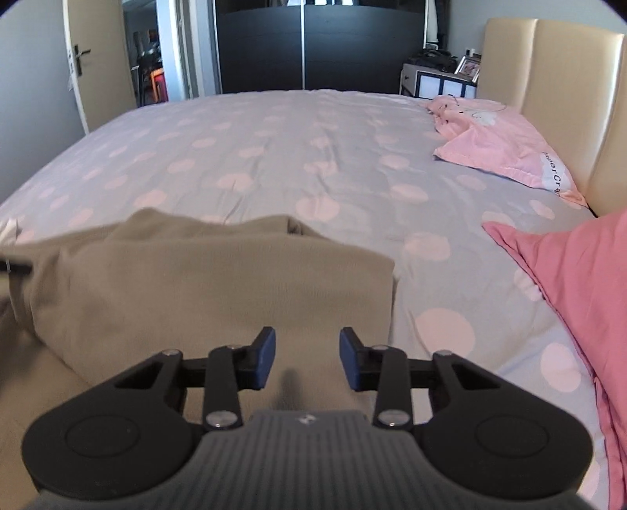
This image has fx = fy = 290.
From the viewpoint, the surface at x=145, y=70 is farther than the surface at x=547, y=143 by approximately 2373 mm.
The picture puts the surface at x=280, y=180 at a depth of 531 mm.
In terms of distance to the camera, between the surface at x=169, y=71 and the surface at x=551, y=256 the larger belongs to the surface at x=169, y=71.
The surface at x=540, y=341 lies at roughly 266 mm from the camera.
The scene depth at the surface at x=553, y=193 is 542 mm.
